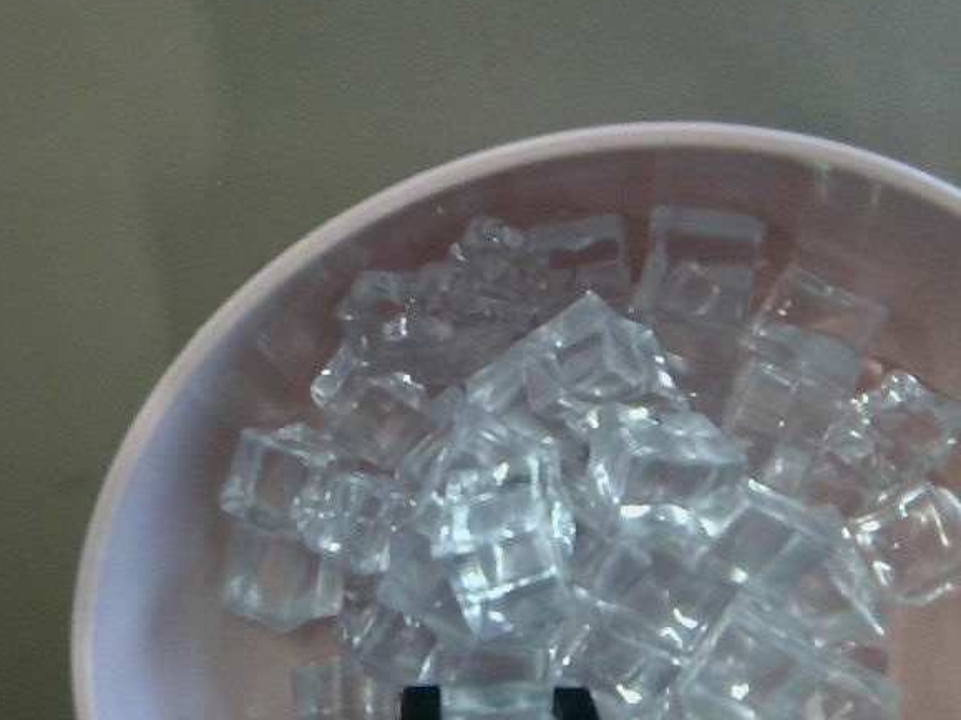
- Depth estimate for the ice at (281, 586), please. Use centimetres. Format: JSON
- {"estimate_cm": 18.5}
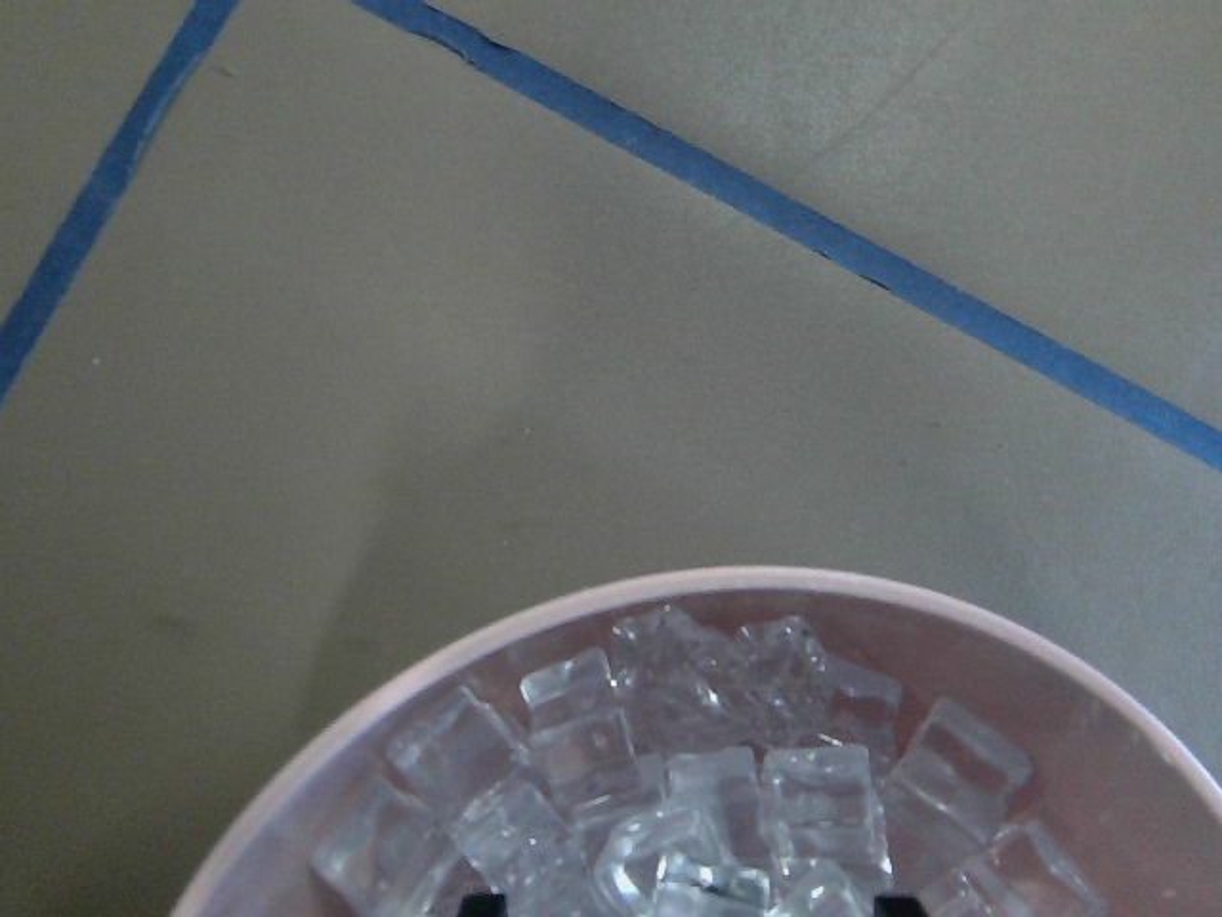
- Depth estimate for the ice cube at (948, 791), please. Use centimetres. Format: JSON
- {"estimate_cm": 18.8}
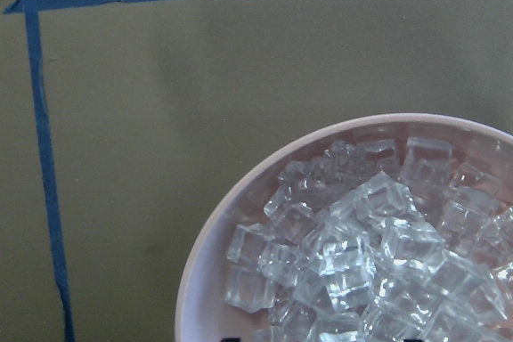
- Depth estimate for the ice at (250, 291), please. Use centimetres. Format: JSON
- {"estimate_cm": 23.3}
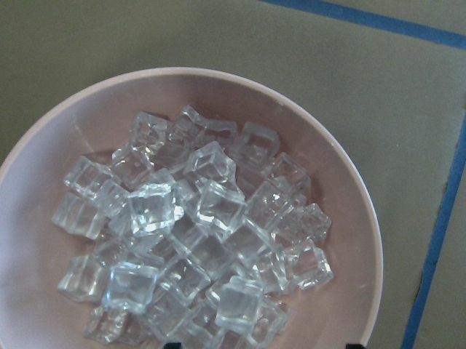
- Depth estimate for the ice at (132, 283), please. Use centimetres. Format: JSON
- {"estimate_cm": 18.4}
